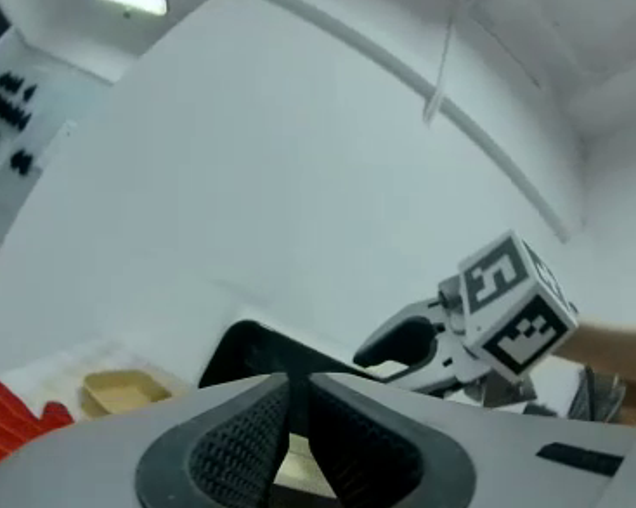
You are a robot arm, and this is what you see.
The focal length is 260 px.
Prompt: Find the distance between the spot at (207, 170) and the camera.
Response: approximately 69.4 centimeters

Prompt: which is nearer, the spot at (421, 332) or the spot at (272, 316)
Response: the spot at (421, 332)

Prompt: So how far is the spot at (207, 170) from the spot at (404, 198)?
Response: approximately 65.6 centimeters

